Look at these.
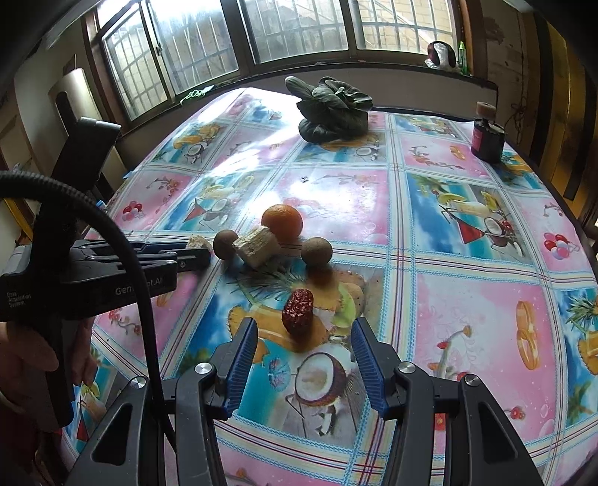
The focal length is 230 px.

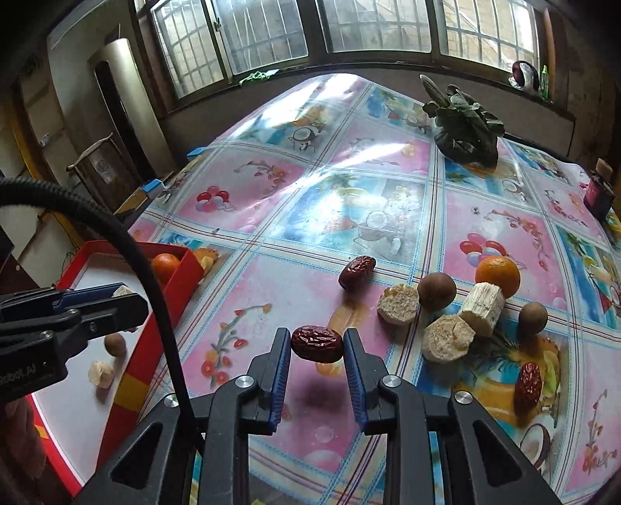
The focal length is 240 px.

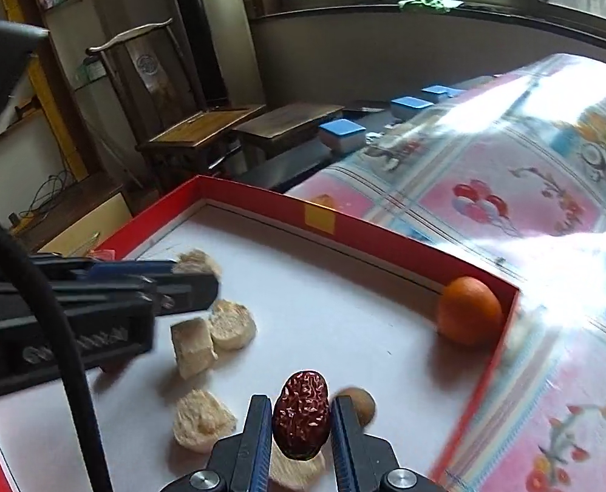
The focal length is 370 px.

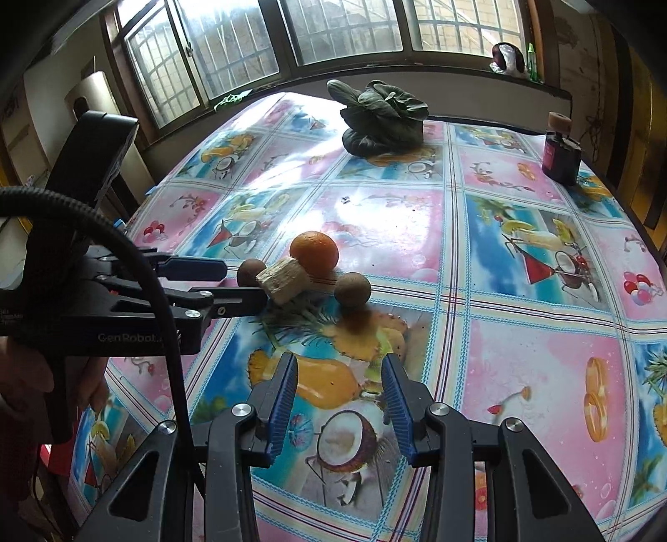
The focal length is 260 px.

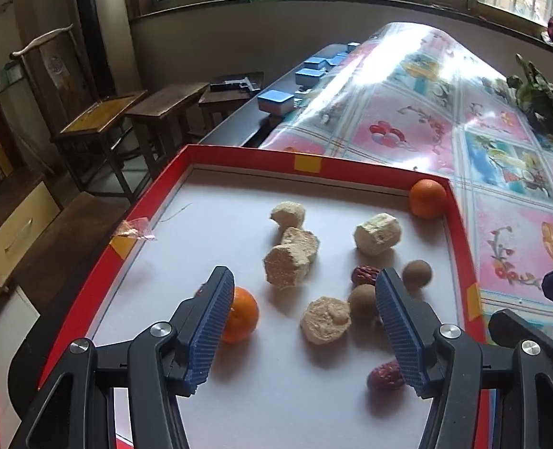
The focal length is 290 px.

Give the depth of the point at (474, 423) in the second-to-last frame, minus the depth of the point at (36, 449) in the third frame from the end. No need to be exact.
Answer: -3 inches
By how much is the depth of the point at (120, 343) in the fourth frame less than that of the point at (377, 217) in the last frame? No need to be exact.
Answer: 5 inches
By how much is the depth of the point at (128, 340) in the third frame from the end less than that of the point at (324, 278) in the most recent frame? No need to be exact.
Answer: 4 inches
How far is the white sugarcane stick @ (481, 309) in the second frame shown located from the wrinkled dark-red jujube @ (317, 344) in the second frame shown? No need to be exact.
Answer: Roughly 4 inches
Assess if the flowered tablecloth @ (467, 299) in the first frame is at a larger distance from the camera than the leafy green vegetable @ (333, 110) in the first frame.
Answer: No
